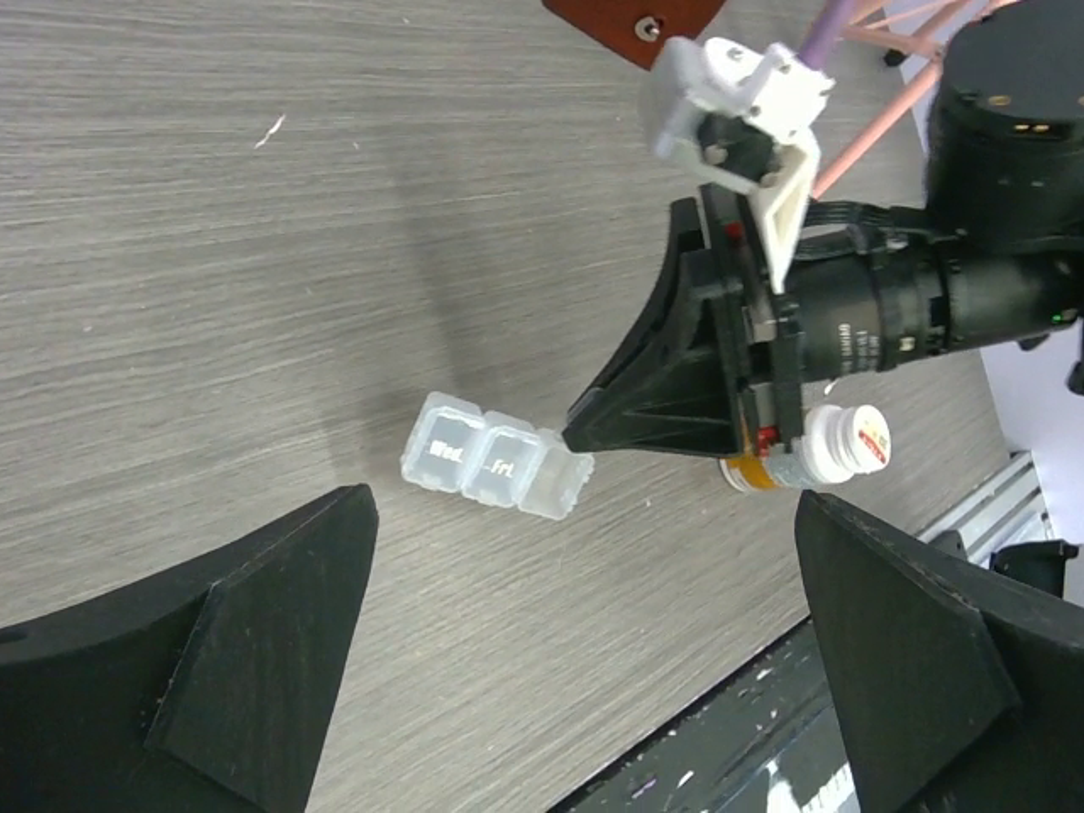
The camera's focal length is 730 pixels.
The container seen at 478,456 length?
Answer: 8.5 cm
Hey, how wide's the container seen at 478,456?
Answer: 4.3 cm
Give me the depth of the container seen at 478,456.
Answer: 33.8 cm
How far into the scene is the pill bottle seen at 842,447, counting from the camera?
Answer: 43.5 cm
